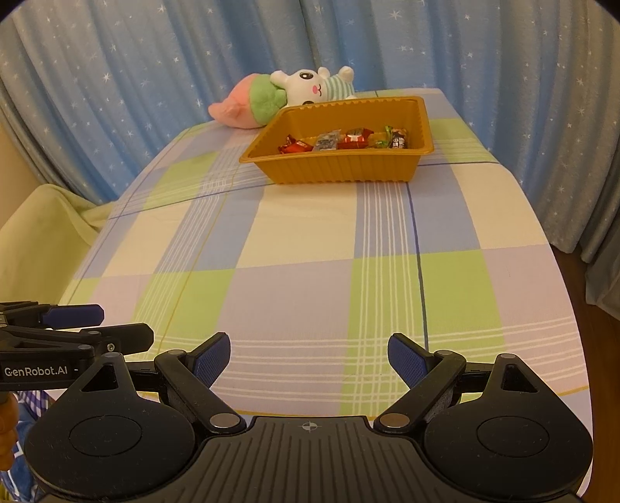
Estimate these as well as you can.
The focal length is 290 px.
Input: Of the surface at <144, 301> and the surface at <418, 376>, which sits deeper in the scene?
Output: the surface at <144, 301>
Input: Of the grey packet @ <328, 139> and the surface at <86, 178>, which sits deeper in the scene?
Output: the surface at <86, 178>
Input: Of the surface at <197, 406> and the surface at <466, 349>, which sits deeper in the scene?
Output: the surface at <466, 349>
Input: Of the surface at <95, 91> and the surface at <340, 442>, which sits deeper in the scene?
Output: the surface at <95, 91>
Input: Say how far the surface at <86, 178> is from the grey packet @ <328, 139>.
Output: 131.0 cm
